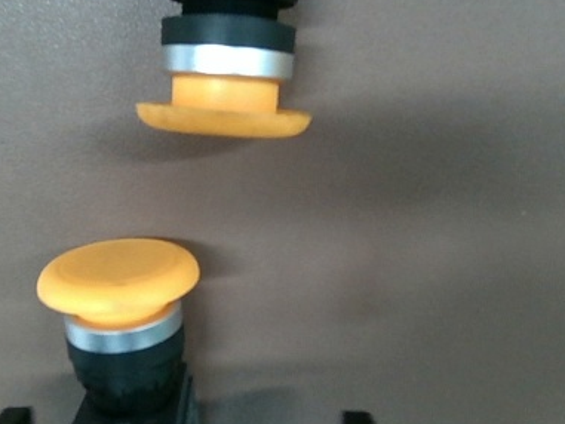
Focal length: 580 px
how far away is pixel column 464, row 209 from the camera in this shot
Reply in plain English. Roughly 15.8 centimeters.
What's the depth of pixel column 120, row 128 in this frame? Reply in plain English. Its depth is about 14.6 centimeters.
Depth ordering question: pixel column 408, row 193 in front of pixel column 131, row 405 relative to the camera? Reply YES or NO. NO
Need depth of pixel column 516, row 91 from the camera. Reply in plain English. Roughly 15.1 centimeters.
